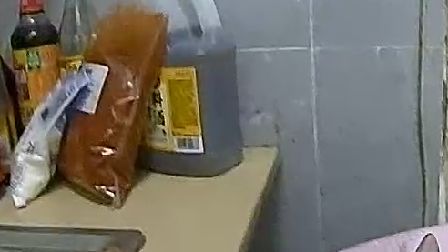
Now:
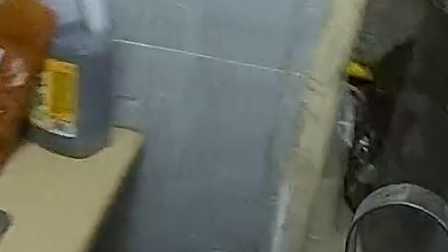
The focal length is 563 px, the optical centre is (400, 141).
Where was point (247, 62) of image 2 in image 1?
[377, 45]
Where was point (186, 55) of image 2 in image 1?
[310, 52]
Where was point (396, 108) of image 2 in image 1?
out of view
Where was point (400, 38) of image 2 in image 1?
out of view
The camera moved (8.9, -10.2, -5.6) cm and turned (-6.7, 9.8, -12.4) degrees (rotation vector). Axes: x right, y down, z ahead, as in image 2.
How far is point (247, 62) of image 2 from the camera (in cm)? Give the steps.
Match in image 1: (377, 45)
Lens distortion: too large to triangulate
Depth ≈ 67.8 cm
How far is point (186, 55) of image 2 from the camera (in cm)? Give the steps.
Match in image 1: (310, 52)
Lens distortion: too large to triangulate
Depth ≈ 65.9 cm
